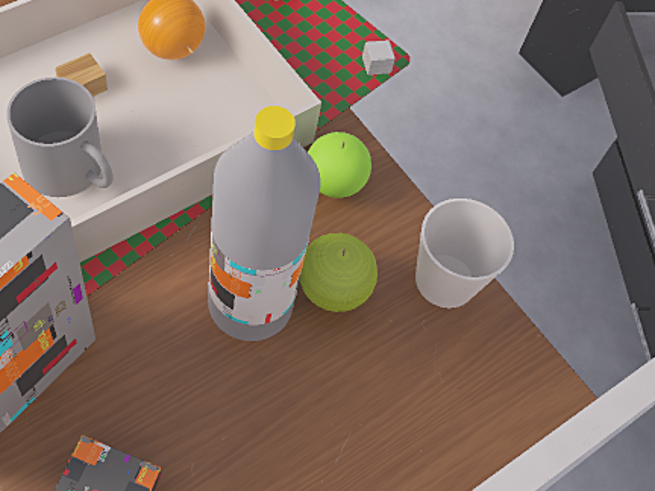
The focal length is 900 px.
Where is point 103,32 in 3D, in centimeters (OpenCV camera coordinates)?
(-27.5, -26.2, 107.6)

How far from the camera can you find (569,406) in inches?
36.49

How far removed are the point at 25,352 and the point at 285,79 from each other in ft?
1.389

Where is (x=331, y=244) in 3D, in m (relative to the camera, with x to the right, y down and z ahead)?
(0.003, -0.001, 0.897)

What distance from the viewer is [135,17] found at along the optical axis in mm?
1094

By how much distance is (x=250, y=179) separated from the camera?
27.28 inches

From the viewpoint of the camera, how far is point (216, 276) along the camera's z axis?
83.4 centimetres

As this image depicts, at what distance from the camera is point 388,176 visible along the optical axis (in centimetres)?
103.3

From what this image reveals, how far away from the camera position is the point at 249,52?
1.050 meters

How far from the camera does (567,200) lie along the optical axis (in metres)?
2.096

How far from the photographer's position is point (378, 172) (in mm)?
1034

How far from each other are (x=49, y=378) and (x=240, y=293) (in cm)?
20.3

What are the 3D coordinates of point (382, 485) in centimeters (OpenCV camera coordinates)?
(5.0, 22.1, 86.3)

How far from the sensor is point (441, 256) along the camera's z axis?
38.83 inches
